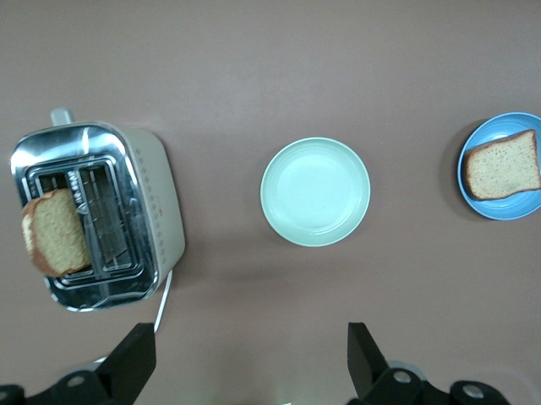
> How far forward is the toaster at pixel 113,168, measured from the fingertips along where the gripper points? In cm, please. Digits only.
25.6
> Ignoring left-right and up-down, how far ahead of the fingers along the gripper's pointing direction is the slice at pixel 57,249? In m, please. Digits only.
0.238
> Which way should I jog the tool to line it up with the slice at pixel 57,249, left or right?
left
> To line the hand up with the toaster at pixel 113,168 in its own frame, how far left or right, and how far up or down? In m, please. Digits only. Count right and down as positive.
(-0.192, -0.088)
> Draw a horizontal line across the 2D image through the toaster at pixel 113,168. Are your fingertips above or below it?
below
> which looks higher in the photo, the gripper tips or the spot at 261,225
the spot at 261,225
